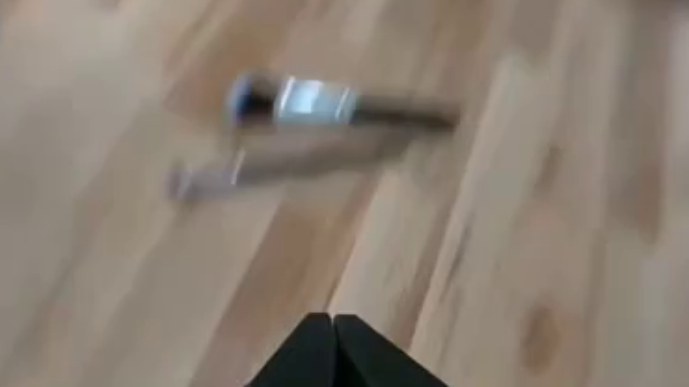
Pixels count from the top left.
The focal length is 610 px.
Which lies at a shorter distance from the camera: point (675,13) or point (604,157)? -> point (604,157)
Which is closest to the camera between point (468,131) and point (265,205)? -> point (265,205)
Would you say point (84,188) sits under 0.5 m away from the camera? Answer yes or no. -> yes
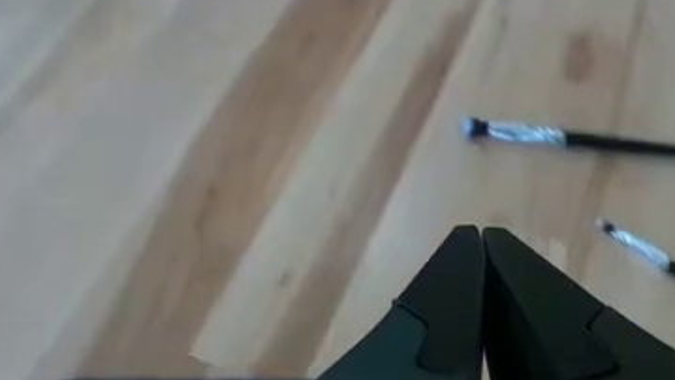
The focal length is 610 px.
Which is closest to the camera between point (568,121) and point (64,234)? -> point (64,234)
Would you say point (145,76) sits under 0.6 m away from the camera? Answer yes or no. -> yes
